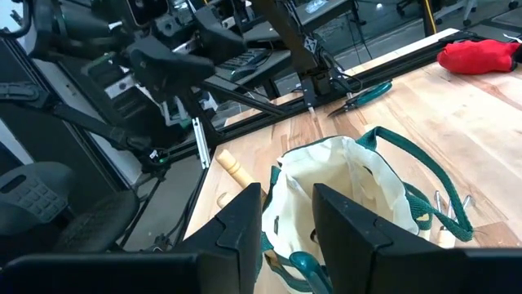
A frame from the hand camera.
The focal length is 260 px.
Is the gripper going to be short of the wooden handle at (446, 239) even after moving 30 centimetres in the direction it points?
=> No
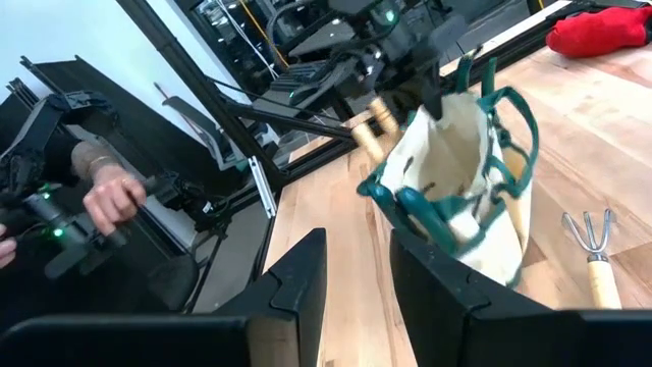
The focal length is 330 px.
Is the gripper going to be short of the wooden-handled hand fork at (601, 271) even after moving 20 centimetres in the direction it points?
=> No
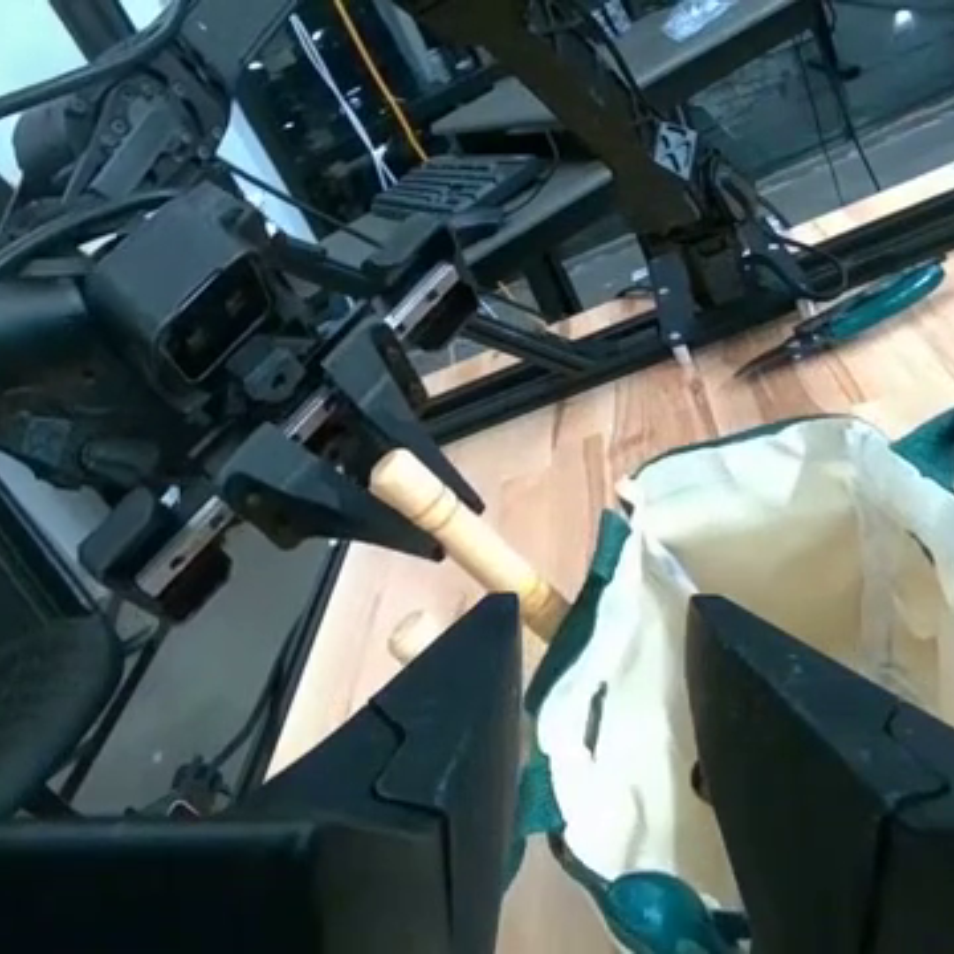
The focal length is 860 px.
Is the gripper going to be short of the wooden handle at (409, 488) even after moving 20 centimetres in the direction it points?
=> No
